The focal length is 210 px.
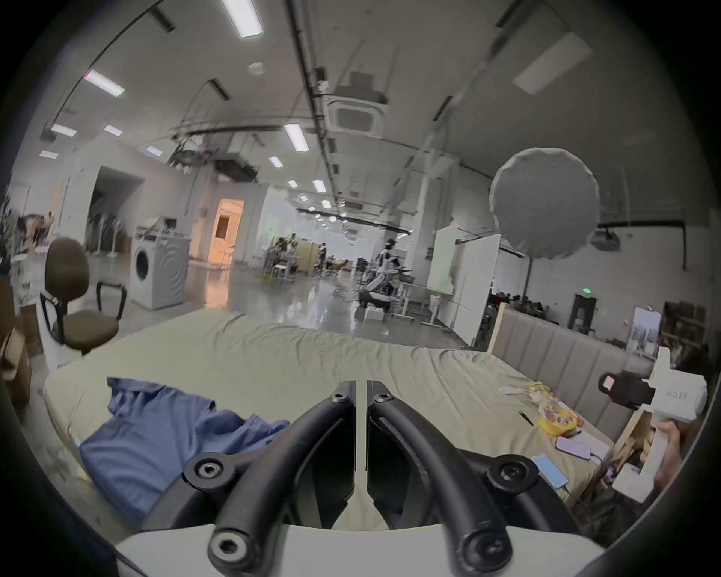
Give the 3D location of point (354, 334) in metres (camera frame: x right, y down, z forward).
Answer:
(-0.089, 0.621, 2.928)

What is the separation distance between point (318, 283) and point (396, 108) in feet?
18.708

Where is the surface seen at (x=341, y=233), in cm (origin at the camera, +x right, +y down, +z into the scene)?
(-77.0, -218.1, 808.0)

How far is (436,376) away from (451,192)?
22.481ft

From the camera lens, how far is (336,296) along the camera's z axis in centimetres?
537.1

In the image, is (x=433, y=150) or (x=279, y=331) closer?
(x=279, y=331)

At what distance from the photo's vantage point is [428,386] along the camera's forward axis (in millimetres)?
806

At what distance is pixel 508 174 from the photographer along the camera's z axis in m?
1.035

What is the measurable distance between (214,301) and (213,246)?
201.44 inches

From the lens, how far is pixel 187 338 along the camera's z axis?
2.276 ft

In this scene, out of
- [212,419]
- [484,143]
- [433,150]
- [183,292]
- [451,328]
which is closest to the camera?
[212,419]

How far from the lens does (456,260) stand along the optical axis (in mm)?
4209

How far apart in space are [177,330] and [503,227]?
2044 millimetres

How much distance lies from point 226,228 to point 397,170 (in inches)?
267.18

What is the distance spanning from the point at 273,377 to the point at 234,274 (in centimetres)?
569.6

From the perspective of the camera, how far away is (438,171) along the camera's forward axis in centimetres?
435.5

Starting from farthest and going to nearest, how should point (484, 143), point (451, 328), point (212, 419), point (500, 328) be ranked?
1. point (484, 143)
2. point (451, 328)
3. point (500, 328)
4. point (212, 419)

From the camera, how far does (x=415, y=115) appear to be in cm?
443.0

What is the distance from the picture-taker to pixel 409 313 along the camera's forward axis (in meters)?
4.938

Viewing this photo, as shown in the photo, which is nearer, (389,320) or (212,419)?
(212,419)

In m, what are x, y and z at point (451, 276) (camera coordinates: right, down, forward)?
(1.935, -0.282, 4.338)

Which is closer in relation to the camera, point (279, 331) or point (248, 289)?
point (279, 331)

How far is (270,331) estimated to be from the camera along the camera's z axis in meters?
1.026
